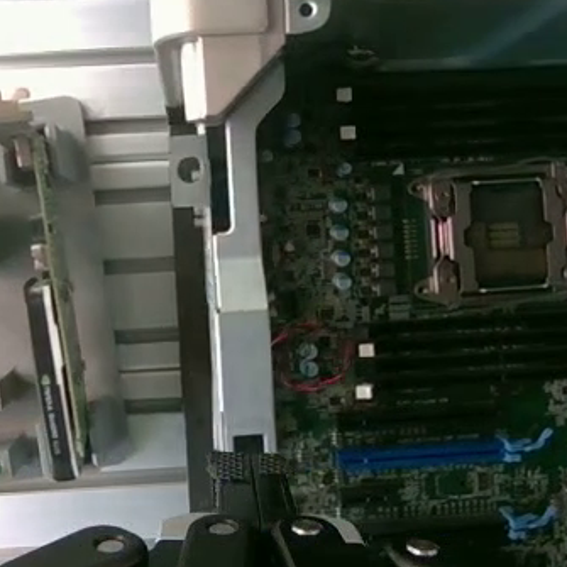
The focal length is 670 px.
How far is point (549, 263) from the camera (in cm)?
36.2
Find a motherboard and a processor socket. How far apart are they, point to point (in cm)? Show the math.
Motherboard: pixel (508, 256), depth ≈ 36.4 cm
Processor socket: pixel (505, 222), depth ≈ 36.5 cm
Offset in the image plane ≈ 1.9 cm
Depth offset = 36.5 - 36.4 = 0.1 cm
Straight-line distance = sqrt(offset in the image plane^2 + depth offset^2) = sqrt(1.9^2 + 0.1^2) = 1.9 cm
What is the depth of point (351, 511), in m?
0.361
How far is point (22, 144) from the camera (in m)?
0.296
